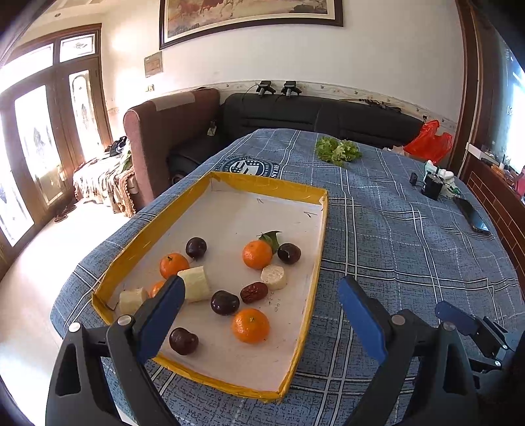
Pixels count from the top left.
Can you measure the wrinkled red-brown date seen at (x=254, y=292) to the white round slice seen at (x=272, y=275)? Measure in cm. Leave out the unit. 3.0
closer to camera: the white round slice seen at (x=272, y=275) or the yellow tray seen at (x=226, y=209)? white round slice
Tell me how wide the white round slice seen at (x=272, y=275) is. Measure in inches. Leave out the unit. 1.1
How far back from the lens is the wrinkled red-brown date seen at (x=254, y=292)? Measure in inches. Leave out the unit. 8.1
